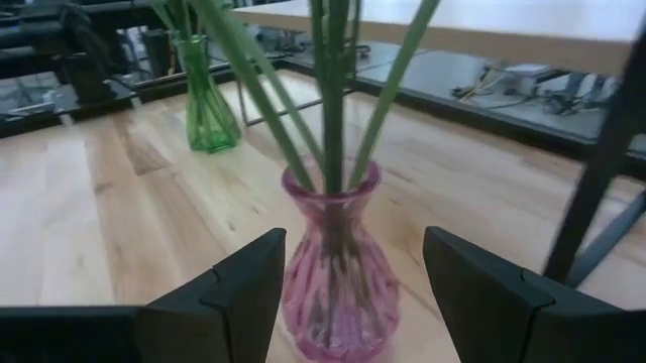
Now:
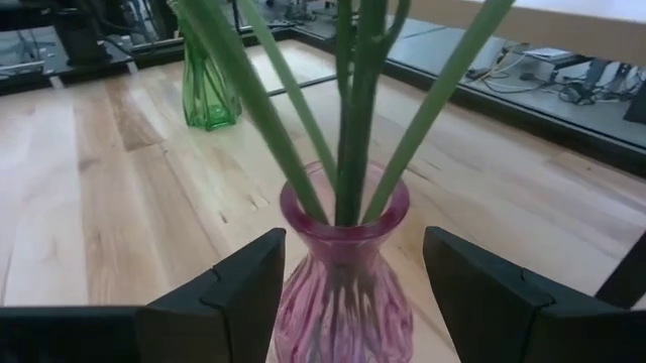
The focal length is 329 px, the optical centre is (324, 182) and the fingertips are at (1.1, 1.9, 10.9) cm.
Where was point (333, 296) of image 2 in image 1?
[329, 261]
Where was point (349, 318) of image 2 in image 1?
[344, 281]
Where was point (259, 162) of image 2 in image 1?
[260, 177]
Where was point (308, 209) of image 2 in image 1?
[304, 184]
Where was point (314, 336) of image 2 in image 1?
[315, 297]
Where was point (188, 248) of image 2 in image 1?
[202, 254]
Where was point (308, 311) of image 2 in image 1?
[308, 277]
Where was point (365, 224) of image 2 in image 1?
[349, 191]
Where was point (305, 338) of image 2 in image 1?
[307, 300]
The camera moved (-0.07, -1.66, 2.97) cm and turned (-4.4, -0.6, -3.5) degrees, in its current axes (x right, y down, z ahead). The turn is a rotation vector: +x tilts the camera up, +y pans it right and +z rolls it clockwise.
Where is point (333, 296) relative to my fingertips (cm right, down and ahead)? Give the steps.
Match in image 1: (329, 261)
Lens distortion: small
With the camera's turn undone = (329, 261) rotated by (4.4, 0.6, 3.5) degrees = (328, 235)
Disparity in y = 235 - 296 = -61 px
Pixels from centre = 235 - 182 = 53 px
Depth = (focal length * move down - pixels from centre * move ahead) / disparity = (329 * (-1.66) - 53 * 2.97) / (-61) = (-546.14 - 157.41) / (-61) = -703.55 / (-61) = 11.5 cm
Right of the camera = (x - centre x) * depth / focal length = (333 - 324) * 11.5 / 329 = 0.3 cm
Down from the camera = (y - centre y) * depth / focal length = (296 - 182) * 11.5 / 329 = 4.0 cm
From the fingertips = (right, down, depth) - fingertips = (0.3, 4.0, 11.5) - (1.1, 1.9, 10.9) = (-0.8, 2.1, 0.6) cm
Between the fingers? no
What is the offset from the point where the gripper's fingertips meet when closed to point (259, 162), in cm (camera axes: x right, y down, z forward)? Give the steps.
Match in image 1: (260, 177)
Lens distortion: small, but the point shifts too little to triangulate reliably
Estimated depth ≈ 31.4 cm
Right of the camera = (x - centre x) * depth / focal length = (259 - 324) * 31.4 / 329 = -6.2 cm
Down from the camera = (y - centre y) * depth / focal length = (162 - 182) * 31.4 / 329 = -1.9 cm
From the fingertips = (right, down, depth) - fingertips = (-6.2, -1.9, 31.4) - (1.1, 1.9, 10.9) = (-7.3, -3.8, 20.5) cm
Between the fingers? no
